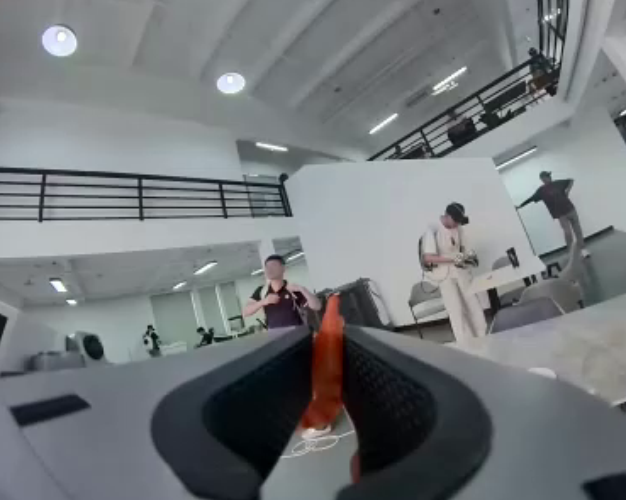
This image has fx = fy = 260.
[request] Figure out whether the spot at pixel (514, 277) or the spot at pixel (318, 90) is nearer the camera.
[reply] The spot at pixel (514, 277).
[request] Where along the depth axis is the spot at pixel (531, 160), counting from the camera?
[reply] 4.05 metres.
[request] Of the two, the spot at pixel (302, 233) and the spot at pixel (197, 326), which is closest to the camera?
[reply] The spot at pixel (302, 233).
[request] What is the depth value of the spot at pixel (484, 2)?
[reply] 3.19 metres.
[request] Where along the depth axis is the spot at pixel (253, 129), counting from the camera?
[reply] 5.74 metres.
